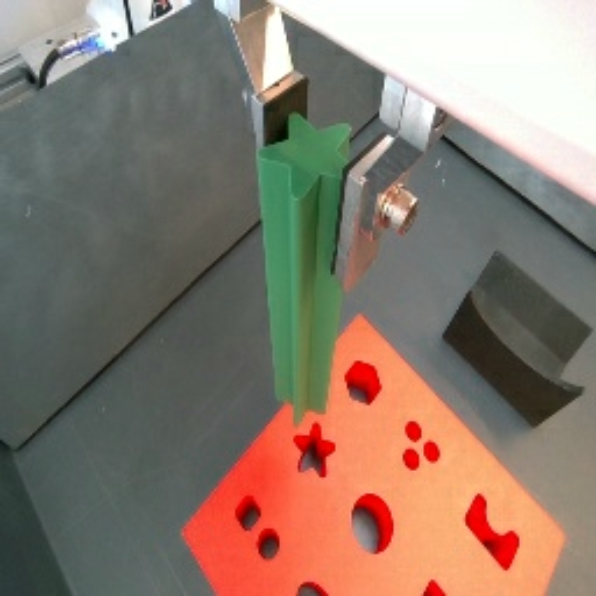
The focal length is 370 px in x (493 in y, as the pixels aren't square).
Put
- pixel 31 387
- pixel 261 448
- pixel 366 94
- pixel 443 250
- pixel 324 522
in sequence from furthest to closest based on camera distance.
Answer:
1. pixel 366 94
2. pixel 443 250
3. pixel 31 387
4. pixel 261 448
5. pixel 324 522

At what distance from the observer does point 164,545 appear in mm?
338

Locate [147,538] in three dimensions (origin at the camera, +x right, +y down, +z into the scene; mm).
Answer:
(-135, 168, 340)

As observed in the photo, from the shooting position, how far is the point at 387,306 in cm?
45.1

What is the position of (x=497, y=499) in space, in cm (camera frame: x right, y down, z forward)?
(17.9, 13.0, 31.4)

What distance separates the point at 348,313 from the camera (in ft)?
1.460

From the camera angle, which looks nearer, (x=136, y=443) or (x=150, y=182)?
(x=136, y=443)

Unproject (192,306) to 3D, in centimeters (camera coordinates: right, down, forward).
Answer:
(-12.0, 0.5, 44.4)

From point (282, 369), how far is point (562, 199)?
0.496m

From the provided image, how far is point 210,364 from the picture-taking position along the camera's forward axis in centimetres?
41.4

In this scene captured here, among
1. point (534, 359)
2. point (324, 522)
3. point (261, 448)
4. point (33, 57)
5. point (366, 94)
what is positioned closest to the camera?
point (324, 522)

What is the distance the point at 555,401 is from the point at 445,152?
32.9 centimetres

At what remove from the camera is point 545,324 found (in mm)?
420

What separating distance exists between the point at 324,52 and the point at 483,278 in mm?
318

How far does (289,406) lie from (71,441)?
0.232 meters

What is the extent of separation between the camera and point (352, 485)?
0.317 meters

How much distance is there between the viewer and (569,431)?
0.390 meters

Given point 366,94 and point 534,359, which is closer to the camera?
point 534,359

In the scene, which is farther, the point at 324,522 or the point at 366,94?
the point at 366,94

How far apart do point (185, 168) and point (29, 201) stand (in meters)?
0.159

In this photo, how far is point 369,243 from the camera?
0.433 feet

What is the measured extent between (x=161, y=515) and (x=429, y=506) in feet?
0.811

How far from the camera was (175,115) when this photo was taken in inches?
16.49
